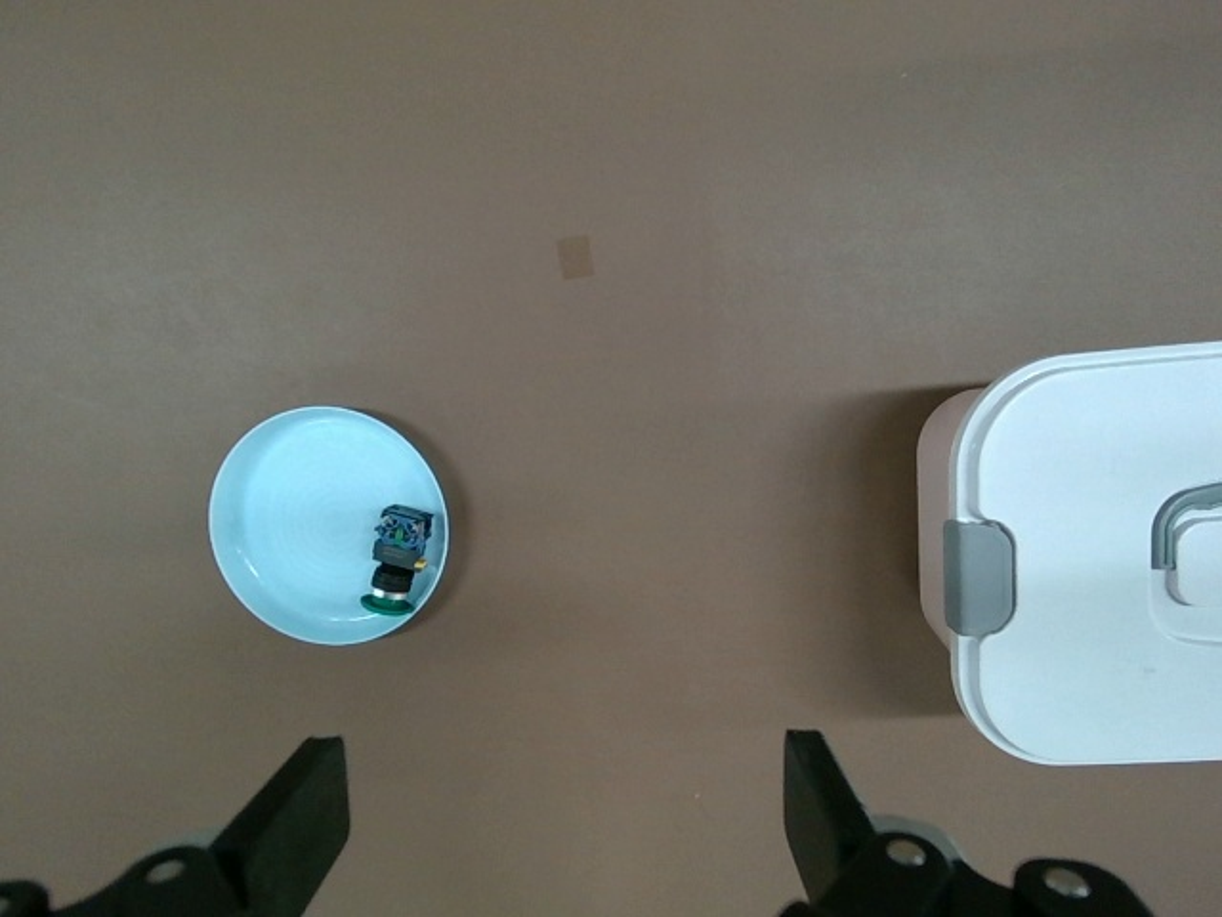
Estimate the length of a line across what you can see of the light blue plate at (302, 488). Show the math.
Actual size ≈ 18.4 cm
Opposite edges: (248, 607), (410, 445)
Size in the image = sqrt((410 - 248)^2 + (607 - 445)^2) = 229 px
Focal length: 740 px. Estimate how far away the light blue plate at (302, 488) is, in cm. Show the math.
Distance = focal length * actual size / size in the image = 740 * 18.4 / 229 = 59.5 cm
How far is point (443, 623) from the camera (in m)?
0.584
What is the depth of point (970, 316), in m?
0.537
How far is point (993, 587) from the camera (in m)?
0.410
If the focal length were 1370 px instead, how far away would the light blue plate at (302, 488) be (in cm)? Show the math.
Distance = focal length * actual size / size in the image = 1370 * 18.4 / 229 = 110.1 cm
